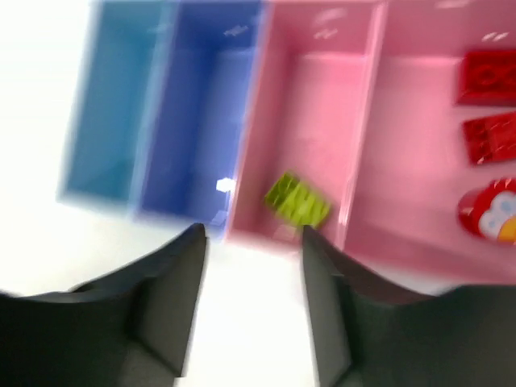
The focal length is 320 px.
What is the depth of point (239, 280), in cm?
28.2
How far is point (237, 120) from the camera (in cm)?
28.8
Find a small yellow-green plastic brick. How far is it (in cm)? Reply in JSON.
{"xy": [296, 201], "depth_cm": 24.9}
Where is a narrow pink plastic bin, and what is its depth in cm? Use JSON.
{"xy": [314, 105], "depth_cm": 26.9}
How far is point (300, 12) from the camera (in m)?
0.22
